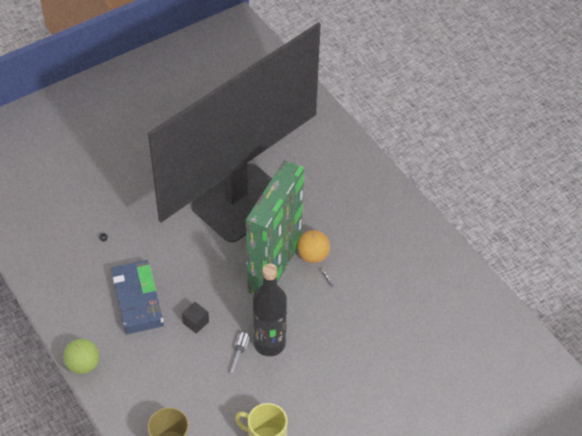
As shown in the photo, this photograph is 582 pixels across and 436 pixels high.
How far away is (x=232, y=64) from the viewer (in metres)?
3.249

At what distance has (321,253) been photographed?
279.1 cm

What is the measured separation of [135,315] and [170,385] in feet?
0.630

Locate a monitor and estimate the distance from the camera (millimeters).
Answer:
[234,137], 2720 millimeters

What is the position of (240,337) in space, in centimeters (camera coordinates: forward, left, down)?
(267.7, 11.8, 27.9)

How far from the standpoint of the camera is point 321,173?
3014 mm

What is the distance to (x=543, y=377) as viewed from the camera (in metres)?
2.654

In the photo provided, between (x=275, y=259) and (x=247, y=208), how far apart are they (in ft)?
0.858

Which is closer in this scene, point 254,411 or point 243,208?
point 254,411

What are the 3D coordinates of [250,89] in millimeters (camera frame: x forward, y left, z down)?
(2643, 93, -296)

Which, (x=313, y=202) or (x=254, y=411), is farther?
(x=313, y=202)

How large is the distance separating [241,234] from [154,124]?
448 mm

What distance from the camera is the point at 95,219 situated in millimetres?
2910

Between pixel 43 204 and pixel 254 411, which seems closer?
pixel 254 411

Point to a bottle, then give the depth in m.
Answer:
(269, 314), 2.531 m

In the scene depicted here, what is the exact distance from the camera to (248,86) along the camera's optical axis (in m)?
2.630

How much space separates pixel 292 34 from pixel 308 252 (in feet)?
5.672

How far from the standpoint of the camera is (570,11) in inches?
174.50

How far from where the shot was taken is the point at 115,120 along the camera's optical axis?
10.218ft
